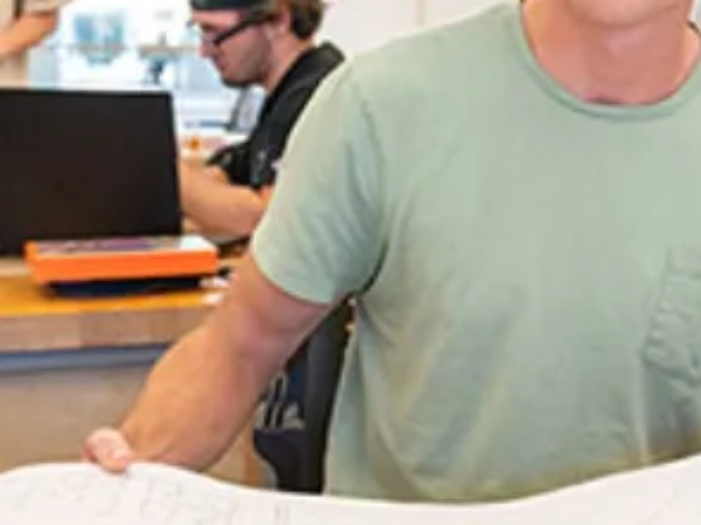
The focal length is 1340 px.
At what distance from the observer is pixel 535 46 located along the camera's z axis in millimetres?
1167

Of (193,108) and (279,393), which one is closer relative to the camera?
(279,393)

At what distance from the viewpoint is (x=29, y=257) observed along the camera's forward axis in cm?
168

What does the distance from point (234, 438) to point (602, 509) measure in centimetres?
39

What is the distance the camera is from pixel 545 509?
2.63 feet

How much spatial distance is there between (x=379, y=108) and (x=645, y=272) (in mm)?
264

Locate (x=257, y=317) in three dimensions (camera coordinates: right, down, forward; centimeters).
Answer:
(-8, 4, 113)

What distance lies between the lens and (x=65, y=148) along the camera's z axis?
5.93 ft

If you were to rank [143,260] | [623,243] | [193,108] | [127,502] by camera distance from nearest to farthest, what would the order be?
[127,502], [623,243], [143,260], [193,108]

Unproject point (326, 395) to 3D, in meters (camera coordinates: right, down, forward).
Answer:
(-0.02, 0.13, 1.37)

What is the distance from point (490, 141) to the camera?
112 centimetres

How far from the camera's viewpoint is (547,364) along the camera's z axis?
110 centimetres

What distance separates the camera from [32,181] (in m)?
1.84

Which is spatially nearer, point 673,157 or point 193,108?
point 673,157

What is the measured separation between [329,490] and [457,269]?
273mm

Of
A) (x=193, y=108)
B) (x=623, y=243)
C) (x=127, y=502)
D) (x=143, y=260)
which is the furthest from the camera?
(x=193, y=108)

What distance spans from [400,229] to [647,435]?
10.7 inches

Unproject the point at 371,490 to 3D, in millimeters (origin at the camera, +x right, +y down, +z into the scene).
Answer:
(20, 201, 1198)

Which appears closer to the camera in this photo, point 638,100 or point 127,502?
point 127,502

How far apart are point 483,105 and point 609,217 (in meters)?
0.14

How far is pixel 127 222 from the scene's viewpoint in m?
1.84

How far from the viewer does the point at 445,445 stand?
114 centimetres

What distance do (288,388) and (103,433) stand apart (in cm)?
80
